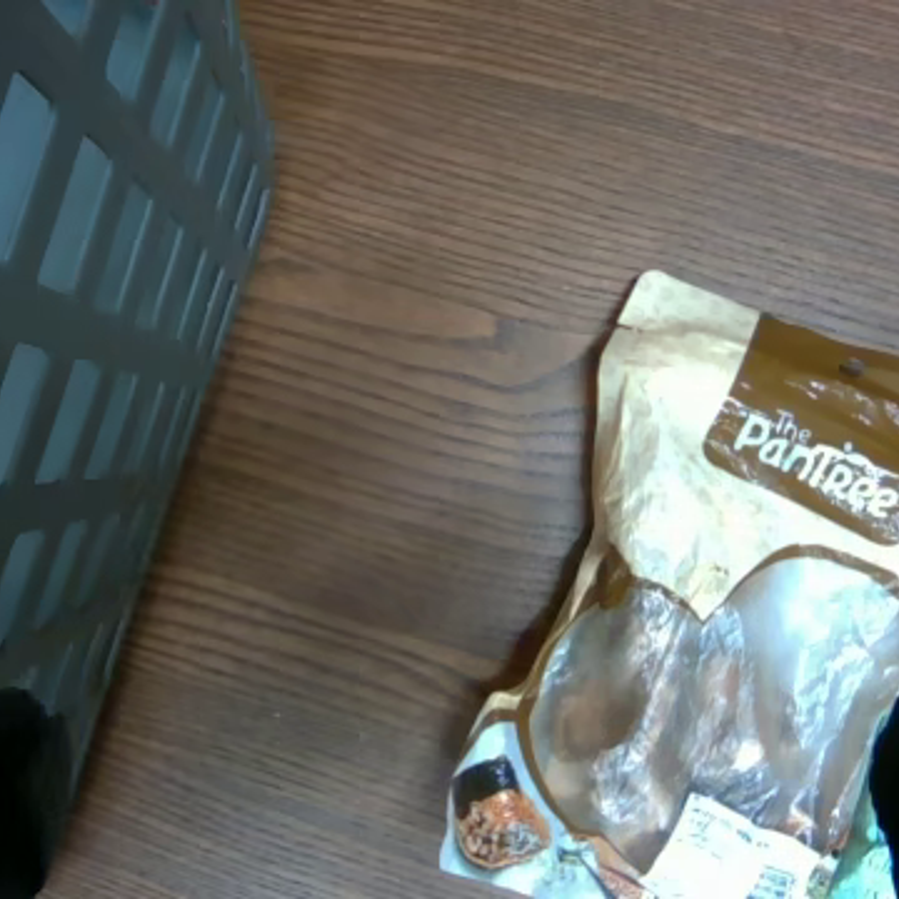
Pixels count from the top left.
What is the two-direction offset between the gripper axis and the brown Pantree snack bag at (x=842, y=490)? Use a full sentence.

To center the brown Pantree snack bag at (x=842, y=490) on the tool axis, the gripper moves 130 mm right and 54 mm down.

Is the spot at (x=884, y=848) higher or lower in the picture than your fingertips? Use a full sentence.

In the picture, the spot at (x=884, y=848) appears lower than the fingertips.

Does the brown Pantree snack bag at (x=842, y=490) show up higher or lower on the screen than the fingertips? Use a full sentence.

The brown Pantree snack bag at (x=842, y=490) is higher in the image.

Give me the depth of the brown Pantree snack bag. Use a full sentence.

From the lens, the brown Pantree snack bag is about 262 mm away.

